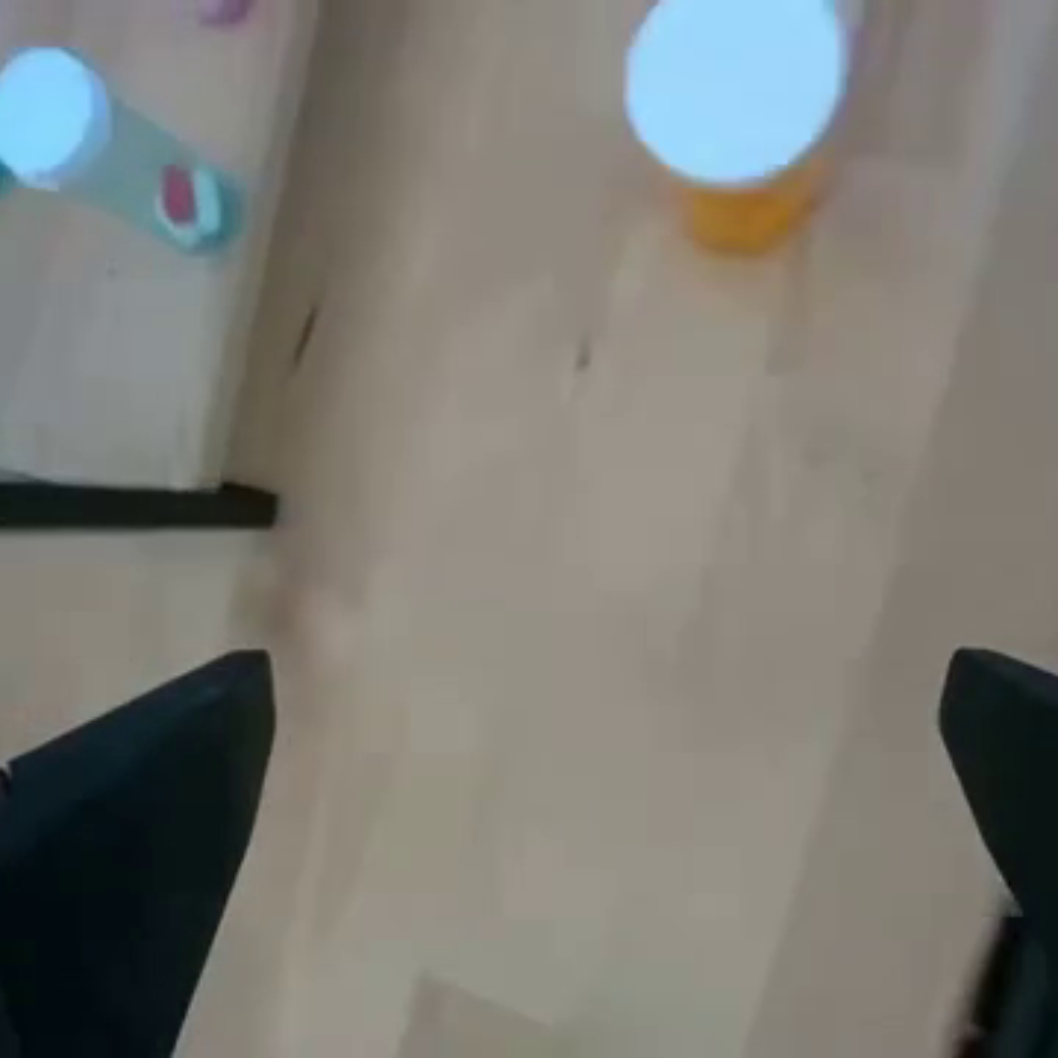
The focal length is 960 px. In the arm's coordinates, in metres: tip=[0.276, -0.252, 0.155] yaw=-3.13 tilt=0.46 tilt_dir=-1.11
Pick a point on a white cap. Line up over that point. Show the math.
White cap: pixel (736, 60)
Where the gripper would land: (676, 642)
Offset right in the image: about 0.018 m
Offset up in the image: about 0.125 m
Image right, in the arm's axes = (cos(yaw), sin(yaw)) = (cos(-3.13), sin(-3.13)) = (-1.000, -0.012)
Image up, in the arm's axes = (-sin(yaw), cos(yaw)) = (0.012, -1.000)
Move = offset right * image right + offset up * image up = 0.018 * (-1.000, -0.012) + 0.125 * (0.012, -1.000) = (-0.016, -0.125) m
Goal = tip + move = (0.276, -0.252) + (-0.016, -0.125) = (0.260, -0.377) m
Distance to move = sqrt((-0.016)^2 + (-0.125)^2) = 0.126 m
Already lined up (within 0.02 m)? 0.126 >= 0.02, so no
